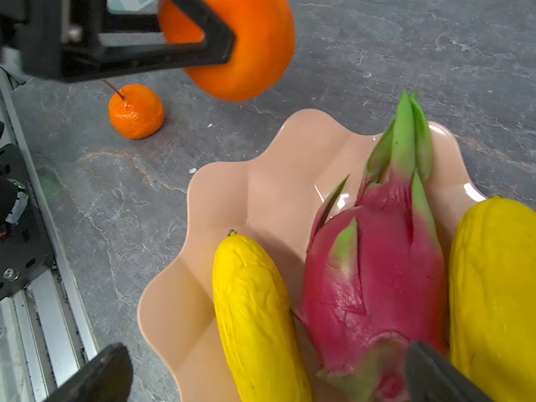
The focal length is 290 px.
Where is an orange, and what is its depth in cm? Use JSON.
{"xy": [138, 114], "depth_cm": 32.8}
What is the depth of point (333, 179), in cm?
24.8
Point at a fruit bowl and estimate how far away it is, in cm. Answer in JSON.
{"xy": [262, 197], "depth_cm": 24.8}
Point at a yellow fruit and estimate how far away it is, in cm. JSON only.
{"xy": [518, 321], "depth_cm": 12.5}
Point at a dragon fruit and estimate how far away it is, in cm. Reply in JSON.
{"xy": [374, 305], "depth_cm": 14.7}
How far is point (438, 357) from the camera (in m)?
0.080
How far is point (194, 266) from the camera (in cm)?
22.0
